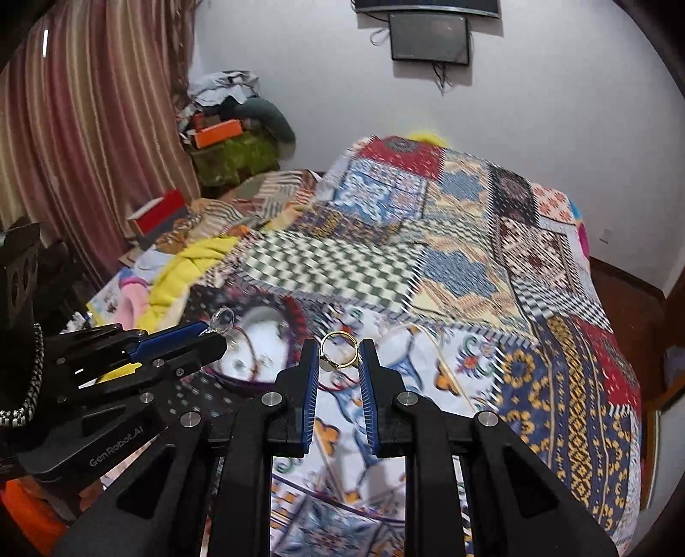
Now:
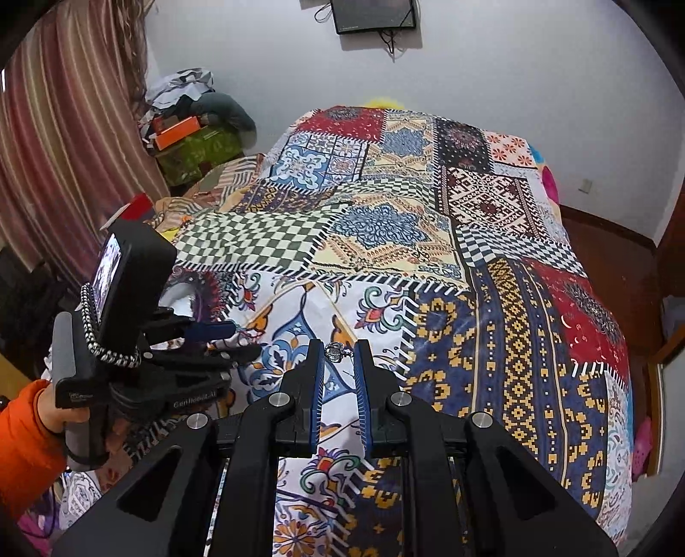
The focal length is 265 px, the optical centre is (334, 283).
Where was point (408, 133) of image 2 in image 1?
[464, 177]
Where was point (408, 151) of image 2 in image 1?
[465, 195]
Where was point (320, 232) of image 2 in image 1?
[412, 274]
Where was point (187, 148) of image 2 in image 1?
[226, 151]
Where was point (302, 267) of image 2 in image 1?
[403, 309]
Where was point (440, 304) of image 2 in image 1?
[521, 355]
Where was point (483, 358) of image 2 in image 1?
[556, 402]
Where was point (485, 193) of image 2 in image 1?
[532, 246]
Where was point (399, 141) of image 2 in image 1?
[456, 184]
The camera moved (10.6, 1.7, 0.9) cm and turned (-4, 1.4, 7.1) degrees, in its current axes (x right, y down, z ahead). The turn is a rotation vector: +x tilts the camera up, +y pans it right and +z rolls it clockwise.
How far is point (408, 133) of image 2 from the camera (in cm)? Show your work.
Same point in image 1: (464, 177)
Lens distortion: too large to triangulate
Depth ≈ 59.1 cm
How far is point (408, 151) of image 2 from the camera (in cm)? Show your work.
Same point in image 1: (465, 195)
Lens distortion: too large to triangulate
Depth ≈ 56.8 cm
